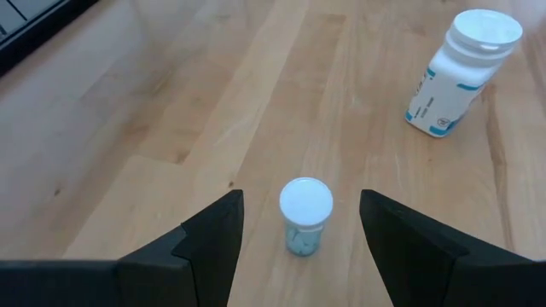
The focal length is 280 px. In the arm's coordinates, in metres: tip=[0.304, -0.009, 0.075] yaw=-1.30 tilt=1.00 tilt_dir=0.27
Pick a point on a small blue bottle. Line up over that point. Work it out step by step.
Small blue bottle: at (306, 216)
Spot straight below the gripper: (297, 231)
Error right in the picture ≈ 0.005 m
Error up in the picture ≈ 0.006 m
Picture right, in the arm's axes = (cos(yaw), sin(yaw)) = (cos(-1.30), sin(-1.30)) = (0.267, -0.964)
Picture up, in the arm's axes = (-sin(yaw), cos(yaw)) = (0.964, 0.267)
Move = error right × picture right + error up × picture up = 0.005 × (0.267, -0.964) + 0.006 × (0.964, 0.267) = (0.007, -0.003) m
Goal = tip + move = (0.304, -0.009) + (0.007, -0.003) = (0.311, -0.012) m
Length of the move = √(0.007² + (-0.003)²) = 0.008 m
Lined up before the move (within 0.02 m)? 0.008 < 0.02, so yes
